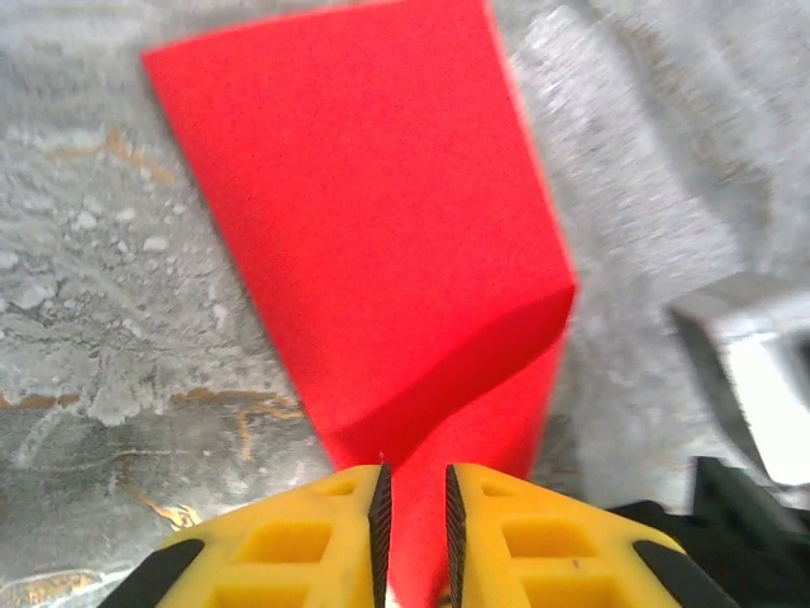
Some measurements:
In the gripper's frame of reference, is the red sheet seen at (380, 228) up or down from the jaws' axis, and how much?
Up 34 mm
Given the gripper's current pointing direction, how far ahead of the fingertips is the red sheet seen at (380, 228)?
About 54 mm
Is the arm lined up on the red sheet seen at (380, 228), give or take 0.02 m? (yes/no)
No
